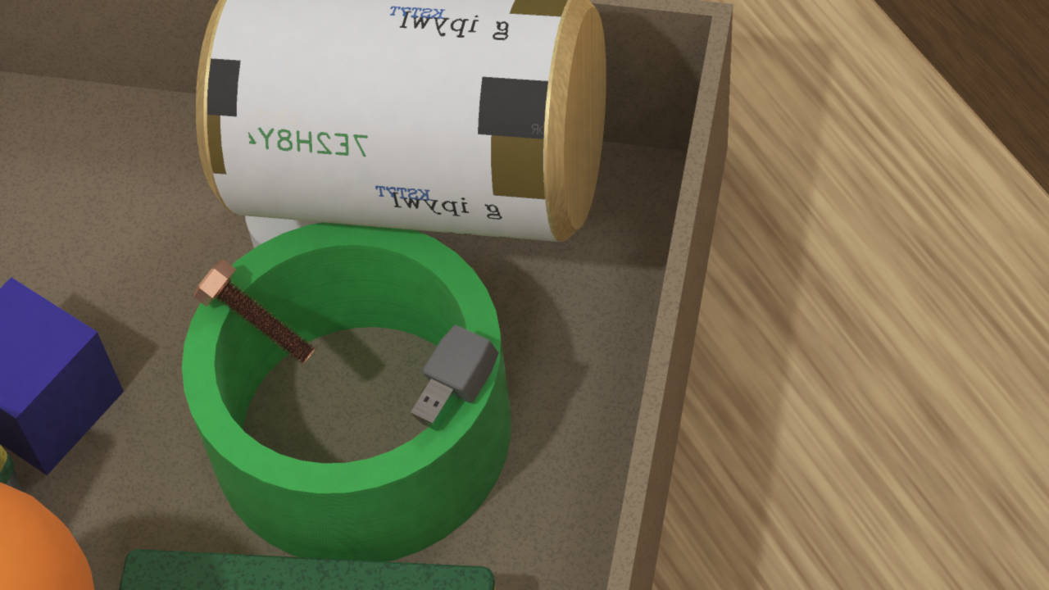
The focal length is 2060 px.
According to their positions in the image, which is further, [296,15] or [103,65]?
[103,65]

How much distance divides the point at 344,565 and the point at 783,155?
0.715 feet

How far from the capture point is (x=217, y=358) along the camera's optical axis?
61.9cm

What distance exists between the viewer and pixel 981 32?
4.631ft

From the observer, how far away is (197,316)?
2.044 ft

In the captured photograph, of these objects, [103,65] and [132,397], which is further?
[103,65]

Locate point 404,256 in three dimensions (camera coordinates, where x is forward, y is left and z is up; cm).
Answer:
(63.1, 3.7, 1.2)

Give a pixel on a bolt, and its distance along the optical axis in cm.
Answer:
(250,310), 61.9 cm

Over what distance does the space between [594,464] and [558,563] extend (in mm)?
35

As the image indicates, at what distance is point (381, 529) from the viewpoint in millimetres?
610

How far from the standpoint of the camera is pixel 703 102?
0.625m

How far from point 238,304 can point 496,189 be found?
8.9 centimetres

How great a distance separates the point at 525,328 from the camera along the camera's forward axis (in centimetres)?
67.0

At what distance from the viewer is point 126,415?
0.662 m

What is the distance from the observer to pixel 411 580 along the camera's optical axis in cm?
59.2

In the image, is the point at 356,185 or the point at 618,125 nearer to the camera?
the point at 356,185

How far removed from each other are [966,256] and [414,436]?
0.627ft

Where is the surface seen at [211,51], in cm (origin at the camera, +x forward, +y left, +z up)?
(59.8, 9.1, 7.1)
